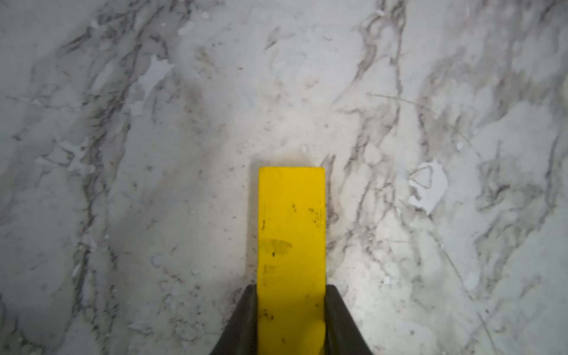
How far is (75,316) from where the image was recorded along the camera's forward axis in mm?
97

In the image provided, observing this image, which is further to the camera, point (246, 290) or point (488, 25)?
point (488, 25)

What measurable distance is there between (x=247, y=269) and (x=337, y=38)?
122 millimetres

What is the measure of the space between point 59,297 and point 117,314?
3.0cm

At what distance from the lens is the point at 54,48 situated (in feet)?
0.343

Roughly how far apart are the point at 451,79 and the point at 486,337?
12.4 centimetres

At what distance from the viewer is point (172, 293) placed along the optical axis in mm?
98

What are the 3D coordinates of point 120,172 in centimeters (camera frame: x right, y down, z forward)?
(-8.5, -0.4, 10.1)

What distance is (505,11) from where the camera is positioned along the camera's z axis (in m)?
0.108

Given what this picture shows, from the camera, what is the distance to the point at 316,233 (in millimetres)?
82

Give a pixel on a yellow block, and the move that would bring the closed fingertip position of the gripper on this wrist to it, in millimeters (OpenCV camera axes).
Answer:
[291, 227], offset (2, -32, -13)

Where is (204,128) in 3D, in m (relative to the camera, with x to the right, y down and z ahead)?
(-0.042, -0.025, 0.103)

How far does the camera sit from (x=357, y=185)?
10.2 cm

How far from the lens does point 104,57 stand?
0.343 ft

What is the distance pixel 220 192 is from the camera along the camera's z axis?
0.332ft

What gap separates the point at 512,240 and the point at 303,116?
4.80 inches
